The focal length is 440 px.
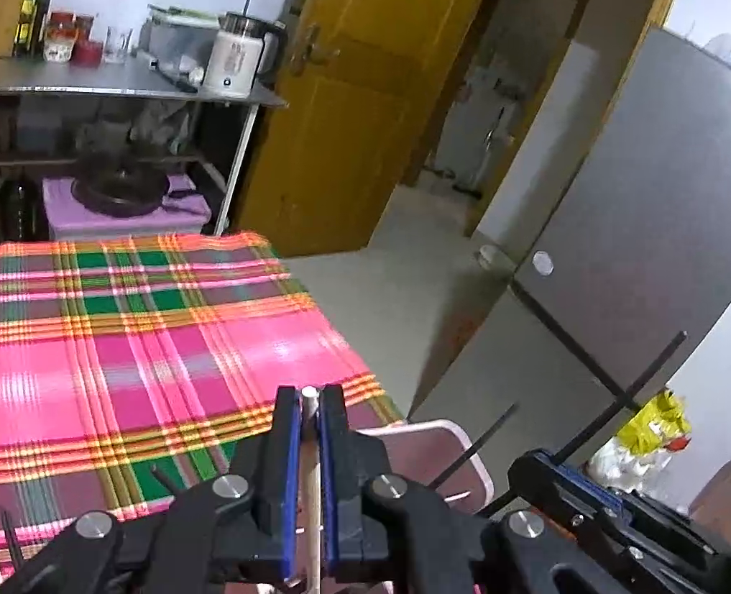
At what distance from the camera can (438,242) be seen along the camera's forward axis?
2770mm

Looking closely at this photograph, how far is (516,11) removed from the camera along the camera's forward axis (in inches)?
108.89

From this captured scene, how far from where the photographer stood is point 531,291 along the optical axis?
1080 mm

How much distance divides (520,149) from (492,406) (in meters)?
2.088

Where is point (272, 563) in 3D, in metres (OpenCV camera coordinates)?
(-0.015, 0.047, 0.067)

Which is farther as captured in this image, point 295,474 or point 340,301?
point 340,301

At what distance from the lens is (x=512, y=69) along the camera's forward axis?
10.784ft

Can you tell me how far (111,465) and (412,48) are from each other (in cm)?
172.3

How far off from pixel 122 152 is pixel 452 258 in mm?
1971

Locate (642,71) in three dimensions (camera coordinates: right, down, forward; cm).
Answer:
(65.9, -49.9, 77.4)

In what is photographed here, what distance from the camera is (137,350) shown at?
0.384m

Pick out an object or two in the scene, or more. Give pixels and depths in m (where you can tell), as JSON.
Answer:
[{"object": "wooden chopstick", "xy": [310, 481]}, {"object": "plaid counter", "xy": [25, 364], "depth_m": 0.303}]

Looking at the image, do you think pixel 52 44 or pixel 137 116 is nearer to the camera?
pixel 52 44

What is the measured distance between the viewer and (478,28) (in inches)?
110.91

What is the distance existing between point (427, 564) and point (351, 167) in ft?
6.009

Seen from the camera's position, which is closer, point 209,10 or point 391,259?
point 209,10

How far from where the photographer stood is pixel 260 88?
1.252 m

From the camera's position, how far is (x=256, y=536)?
0.233 ft
